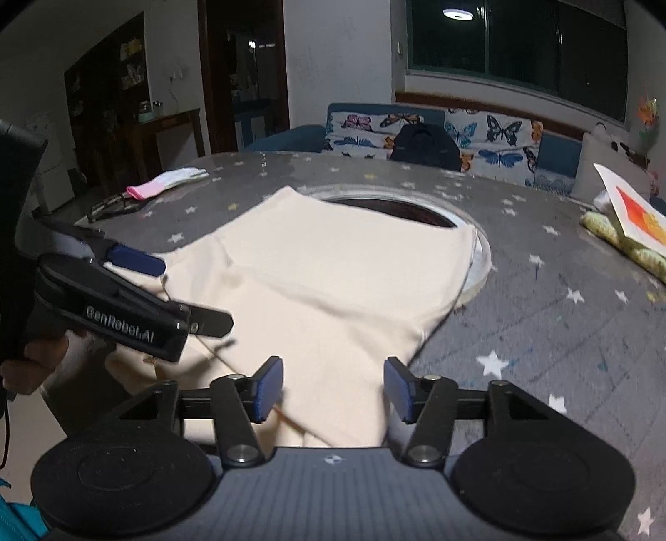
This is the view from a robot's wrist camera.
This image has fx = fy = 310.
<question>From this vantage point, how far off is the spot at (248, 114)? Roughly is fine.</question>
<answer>Maybe 117 in.</answer>
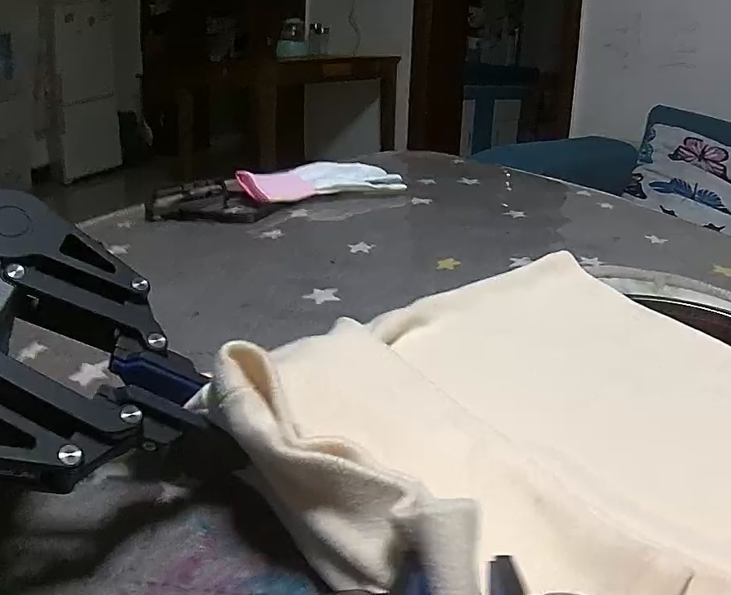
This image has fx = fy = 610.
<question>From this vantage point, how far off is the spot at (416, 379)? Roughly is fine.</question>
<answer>Maybe 10 in.</answer>
